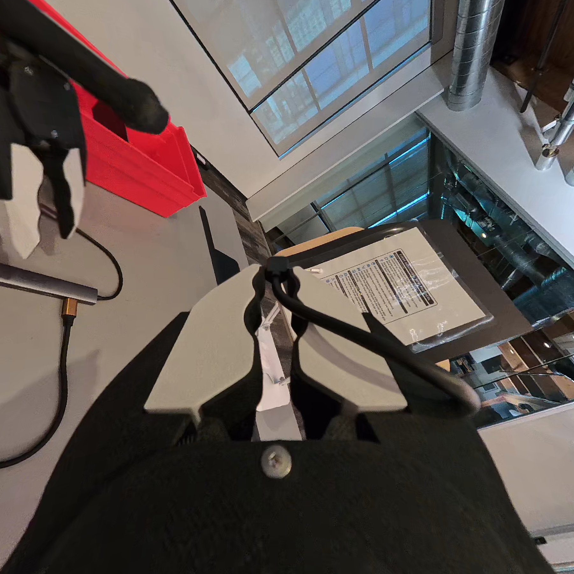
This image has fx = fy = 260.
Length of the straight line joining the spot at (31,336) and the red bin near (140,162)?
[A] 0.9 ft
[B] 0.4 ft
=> [A]
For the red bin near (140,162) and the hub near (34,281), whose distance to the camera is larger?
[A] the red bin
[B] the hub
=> [A]
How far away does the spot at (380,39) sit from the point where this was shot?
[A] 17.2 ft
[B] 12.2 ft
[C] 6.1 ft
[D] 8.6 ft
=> [D]
